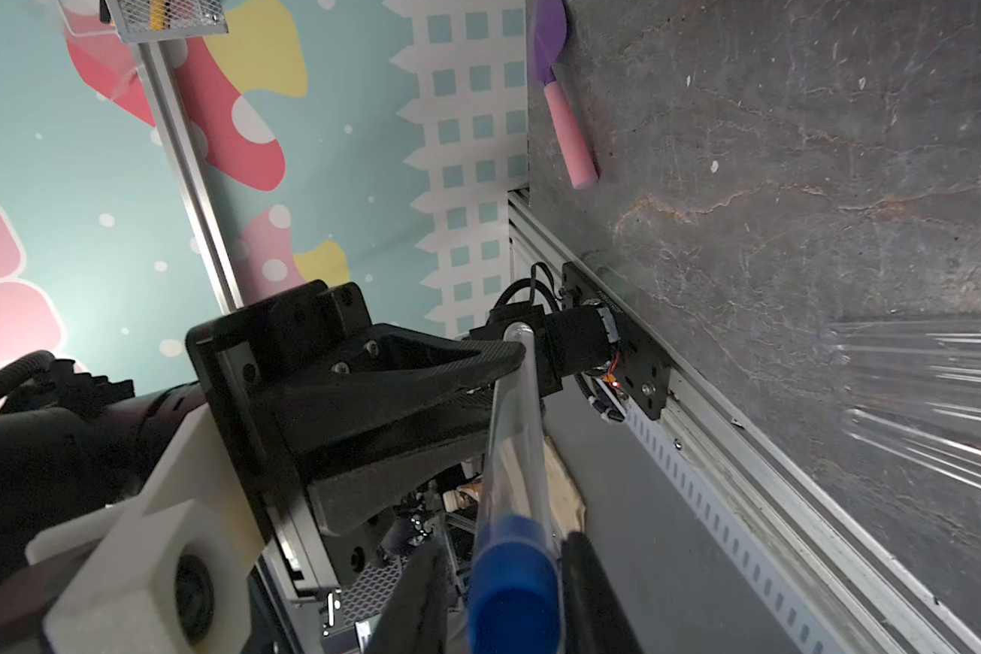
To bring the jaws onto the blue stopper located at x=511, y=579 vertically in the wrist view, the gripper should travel 19 mm up.
